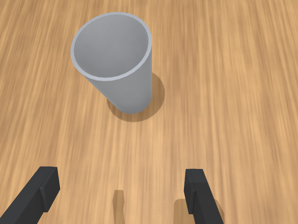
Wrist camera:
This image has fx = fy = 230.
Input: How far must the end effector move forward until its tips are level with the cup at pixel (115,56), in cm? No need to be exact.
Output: 15
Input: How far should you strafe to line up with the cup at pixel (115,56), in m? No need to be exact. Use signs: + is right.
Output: -0.02
